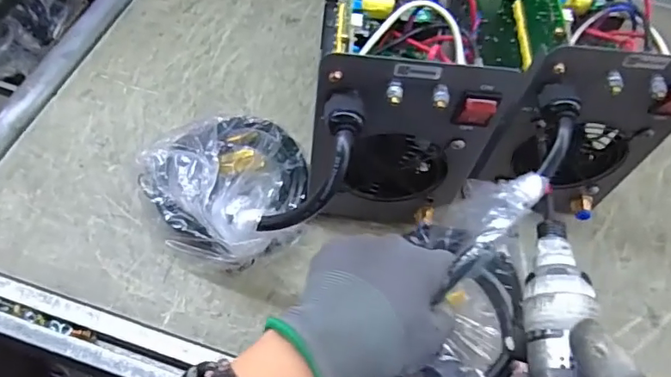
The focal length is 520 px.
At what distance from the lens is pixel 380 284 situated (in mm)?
297

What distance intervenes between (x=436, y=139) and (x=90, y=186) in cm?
32.2

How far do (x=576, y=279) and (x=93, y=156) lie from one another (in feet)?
1.419

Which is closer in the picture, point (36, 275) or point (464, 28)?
point (36, 275)

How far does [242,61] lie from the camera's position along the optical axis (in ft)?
1.906

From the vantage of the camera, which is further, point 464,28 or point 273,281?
point 464,28

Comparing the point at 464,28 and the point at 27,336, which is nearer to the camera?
the point at 27,336

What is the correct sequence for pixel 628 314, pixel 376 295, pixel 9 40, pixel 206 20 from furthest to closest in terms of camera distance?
pixel 9 40 → pixel 206 20 → pixel 628 314 → pixel 376 295

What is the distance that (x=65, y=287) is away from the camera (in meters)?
0.436

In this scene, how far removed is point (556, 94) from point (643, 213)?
0.246m

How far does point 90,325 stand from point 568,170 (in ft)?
1.380

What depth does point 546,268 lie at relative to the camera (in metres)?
0.317

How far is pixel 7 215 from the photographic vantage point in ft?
1.513

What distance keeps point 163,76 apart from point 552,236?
1.391ft

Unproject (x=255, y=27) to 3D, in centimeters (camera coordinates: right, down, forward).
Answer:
(-9.4, -18.9, 60.9)

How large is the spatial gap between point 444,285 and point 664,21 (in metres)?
0.585

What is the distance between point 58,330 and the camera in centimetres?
42.7

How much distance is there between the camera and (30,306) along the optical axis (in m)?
0.424

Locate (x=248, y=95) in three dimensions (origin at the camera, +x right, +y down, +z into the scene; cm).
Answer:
(-9.3, -10.0, 55.4)

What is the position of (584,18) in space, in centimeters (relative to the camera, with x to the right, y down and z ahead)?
(18.7, -12.7, 38.9)

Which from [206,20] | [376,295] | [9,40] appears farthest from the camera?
[9,40]

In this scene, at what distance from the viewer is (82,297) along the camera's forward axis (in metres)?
0.432

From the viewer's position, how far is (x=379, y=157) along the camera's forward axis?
414 millimetres
